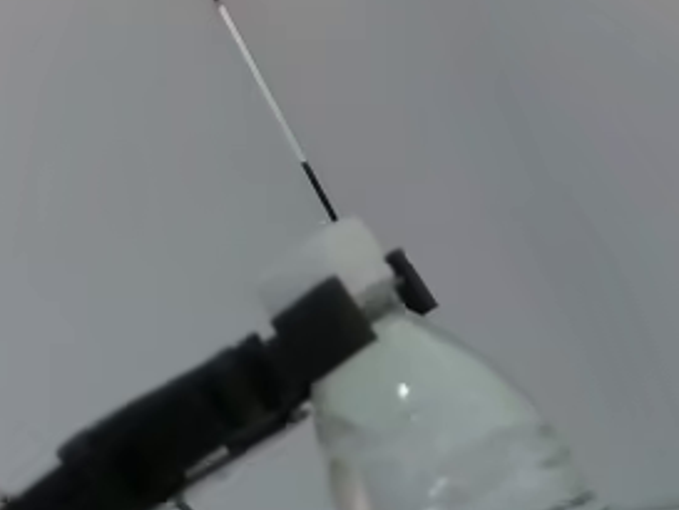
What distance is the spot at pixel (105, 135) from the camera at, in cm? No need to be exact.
94 cm.

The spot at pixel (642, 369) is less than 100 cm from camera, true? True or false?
True.

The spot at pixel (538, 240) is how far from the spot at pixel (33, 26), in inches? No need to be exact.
13 in.

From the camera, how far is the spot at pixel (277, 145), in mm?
981 mm.

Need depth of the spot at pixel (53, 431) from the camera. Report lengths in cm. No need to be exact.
91 cm.

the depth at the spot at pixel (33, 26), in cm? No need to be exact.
93 cm.

